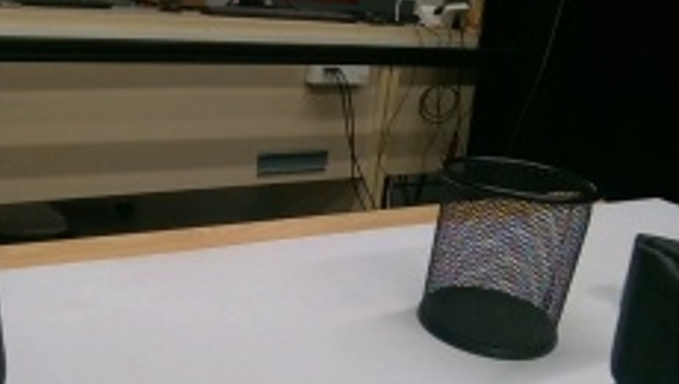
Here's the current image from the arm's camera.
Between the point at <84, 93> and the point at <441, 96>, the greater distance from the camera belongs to the point at <441, 96>.
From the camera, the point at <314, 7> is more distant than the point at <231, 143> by one foot.
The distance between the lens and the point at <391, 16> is six feet.
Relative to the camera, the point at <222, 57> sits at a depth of four feet.
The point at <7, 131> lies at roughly four feet from the camera.
